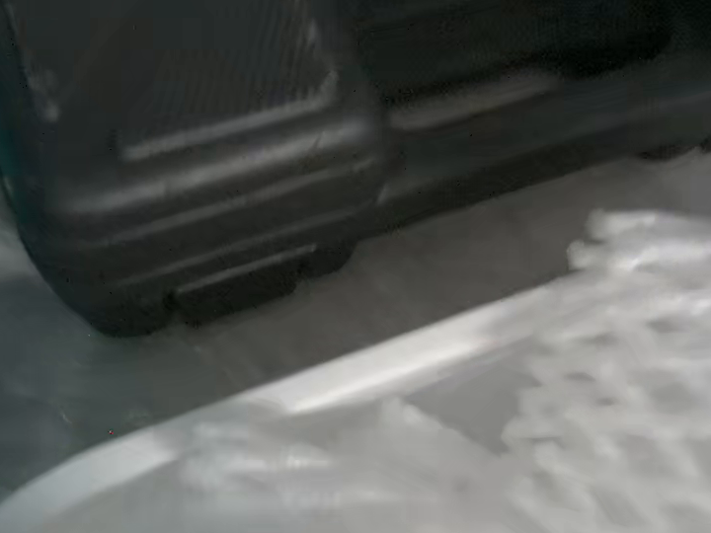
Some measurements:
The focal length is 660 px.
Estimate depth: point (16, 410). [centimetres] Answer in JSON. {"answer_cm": 15.4}
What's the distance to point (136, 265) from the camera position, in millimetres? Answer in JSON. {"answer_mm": 125}
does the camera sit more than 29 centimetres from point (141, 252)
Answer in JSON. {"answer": false}
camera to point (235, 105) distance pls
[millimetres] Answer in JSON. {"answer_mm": 123}
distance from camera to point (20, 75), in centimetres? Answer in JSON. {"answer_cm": 12.1}
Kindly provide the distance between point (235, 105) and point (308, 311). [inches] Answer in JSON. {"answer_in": 2.5}
